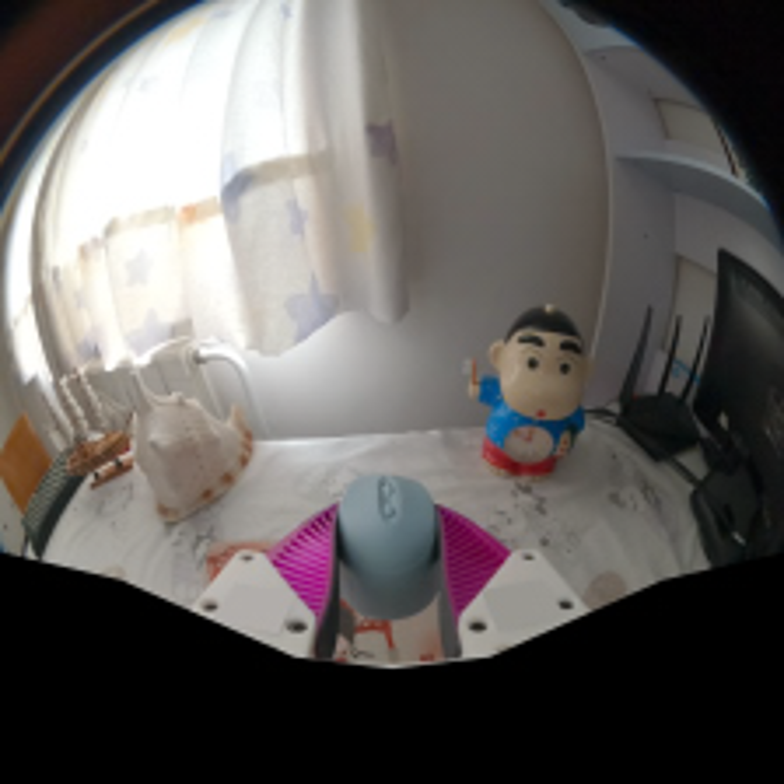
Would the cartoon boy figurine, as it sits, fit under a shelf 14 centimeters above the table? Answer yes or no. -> no
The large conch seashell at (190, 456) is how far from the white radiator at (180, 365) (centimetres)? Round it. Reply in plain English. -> Just about 35 centimeters.
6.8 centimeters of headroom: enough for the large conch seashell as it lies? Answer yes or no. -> no
